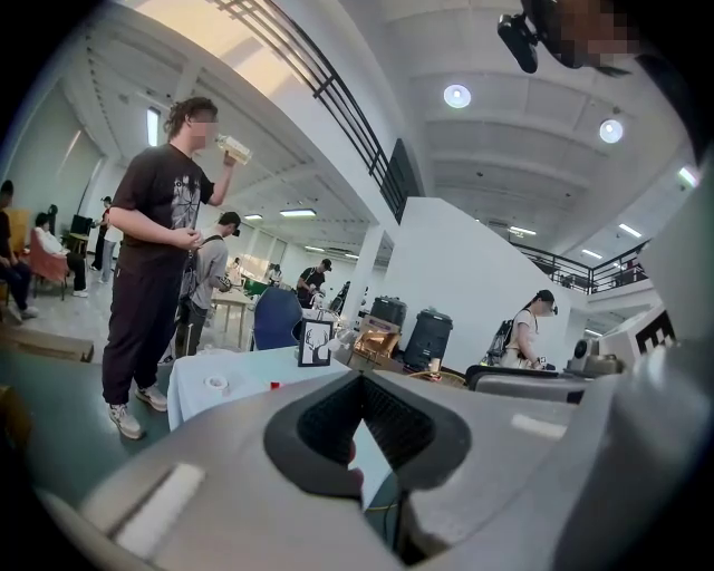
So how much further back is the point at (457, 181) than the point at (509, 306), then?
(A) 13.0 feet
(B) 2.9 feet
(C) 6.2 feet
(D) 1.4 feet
(C)
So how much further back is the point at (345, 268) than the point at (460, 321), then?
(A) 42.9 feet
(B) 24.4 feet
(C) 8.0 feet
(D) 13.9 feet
(C)
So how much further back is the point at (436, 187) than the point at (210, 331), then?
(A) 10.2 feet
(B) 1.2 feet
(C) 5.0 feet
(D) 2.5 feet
(A)
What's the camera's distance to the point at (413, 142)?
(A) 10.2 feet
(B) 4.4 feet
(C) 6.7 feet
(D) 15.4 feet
(A)
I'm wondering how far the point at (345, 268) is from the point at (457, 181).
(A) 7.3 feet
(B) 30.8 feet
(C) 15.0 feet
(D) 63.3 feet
(C)
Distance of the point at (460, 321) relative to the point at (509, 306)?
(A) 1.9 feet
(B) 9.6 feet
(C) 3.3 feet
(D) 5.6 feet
(C)
